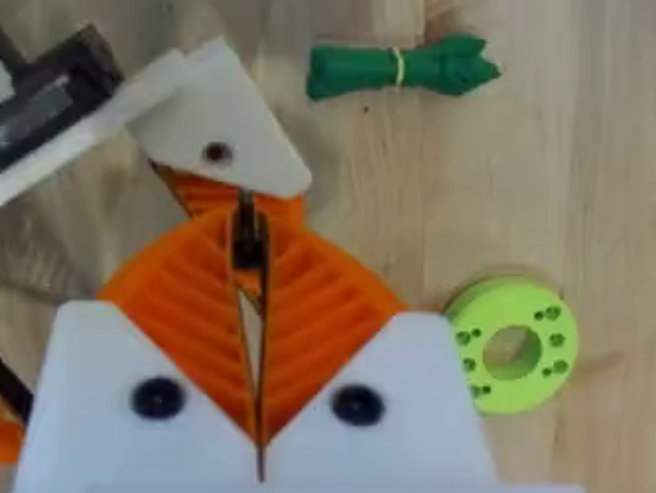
| estimated depth of the spot at <588, 428> | 20.4in |
| camera proximity the spot at <633, 452> vs the spot at <487, 125> | the spot at <487, 125> |
| the small dark-green knobbly toy vegetable near <394, 68> distance from lens | 15.1in |
| depth of the spot at <196, 89> | 8.4in |
| the spot at <584, 64> depth value | 17.0in |
| the spot at <584, 64> ↔ the small dark-green knobbly toy vegetable near <394, 68> distance | 4.8in |
| the spot at <491, 302> distance from viewpoint | 17.7in |
